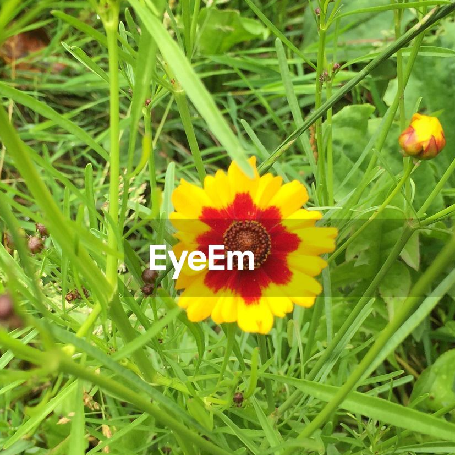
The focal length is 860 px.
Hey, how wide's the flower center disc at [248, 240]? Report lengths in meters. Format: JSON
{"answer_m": 0.011}
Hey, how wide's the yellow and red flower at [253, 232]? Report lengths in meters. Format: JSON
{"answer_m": 0.037}
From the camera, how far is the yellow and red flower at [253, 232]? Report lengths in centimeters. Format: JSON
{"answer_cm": 20.3}
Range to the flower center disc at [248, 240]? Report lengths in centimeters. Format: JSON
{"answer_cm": 20.3}
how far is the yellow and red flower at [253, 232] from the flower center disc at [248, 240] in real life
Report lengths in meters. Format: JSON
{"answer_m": 0.002}
